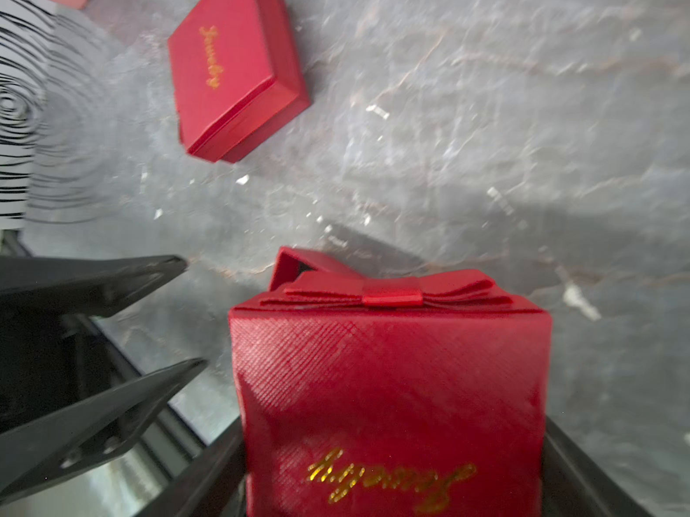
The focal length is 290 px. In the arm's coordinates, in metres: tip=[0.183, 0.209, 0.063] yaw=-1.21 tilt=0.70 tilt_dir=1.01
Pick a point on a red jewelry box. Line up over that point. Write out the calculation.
Red jewelry box: pixel (238, 81)
Spot straight below the gripper: (391, 421)
Error right in the image ≈ -0.107 m
Error up in the image ≈ 0.147 m
Image right, in the arm's axes = (cos(yaw), sin(yaw)) = (cos(-1.21), sin(-1.21)) = (0.353, -0.936)
Image up, in the arm's axes = (-sin(yaw), cos(yaw)) = (0.936, 0.353)
Move = error right × image right + error up × image up = -0.107 × (0.353, -0.936) + 0.147 × (0.936, 0.353) = (0.100, 0.152) m
New position = tip + move = (0.183, 0.209) + (0.100, 0.152) = (0.283, 0.361) m
Length of the move = √(0.100² + 0.152²) = 0.182 m
Lined up to begin with (within 0.02 m)? 0.182 ≥ 0.02, so no
